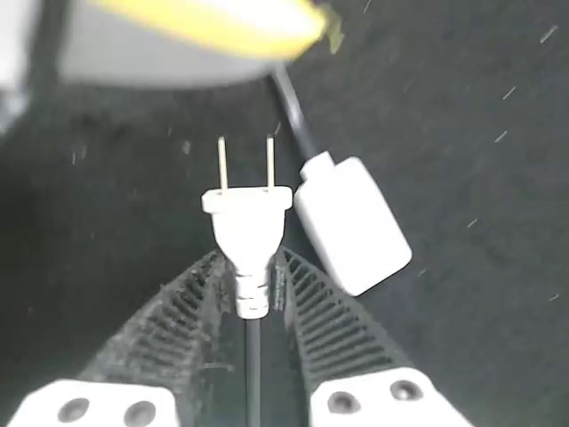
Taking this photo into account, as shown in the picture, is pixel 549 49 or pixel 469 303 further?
pixel 549 49

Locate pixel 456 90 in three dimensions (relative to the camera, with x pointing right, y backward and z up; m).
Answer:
(0.086, -0.197, 0.057)

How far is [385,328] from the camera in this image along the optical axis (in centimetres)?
18.0

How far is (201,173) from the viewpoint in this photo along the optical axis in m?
0.171

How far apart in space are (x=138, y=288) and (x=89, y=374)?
0.086m

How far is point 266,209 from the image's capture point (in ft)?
0.362

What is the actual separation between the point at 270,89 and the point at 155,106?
0.165 feet

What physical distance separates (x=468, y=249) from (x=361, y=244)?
6.5 centimetres

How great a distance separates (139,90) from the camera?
16.9 cm

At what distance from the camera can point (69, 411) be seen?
0.072 meters

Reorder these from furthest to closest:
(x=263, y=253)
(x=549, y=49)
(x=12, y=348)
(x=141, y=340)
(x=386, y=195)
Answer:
(x=549, y=49)
(x=386, y=195)
(x=12, y=348)
(x=263, y=253)
(x=141, y=340)

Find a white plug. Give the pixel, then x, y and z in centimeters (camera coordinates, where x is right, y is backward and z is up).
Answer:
(247,214), at (-0.9, -11.0, -0.2)

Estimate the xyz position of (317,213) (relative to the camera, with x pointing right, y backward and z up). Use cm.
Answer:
(1.5, -16.0, -0.2)

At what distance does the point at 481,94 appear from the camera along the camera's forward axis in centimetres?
20.0

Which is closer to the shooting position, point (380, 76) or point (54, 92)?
point (54, 92)

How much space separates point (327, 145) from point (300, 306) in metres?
0.099

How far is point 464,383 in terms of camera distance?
0.185 meters

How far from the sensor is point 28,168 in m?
0.159
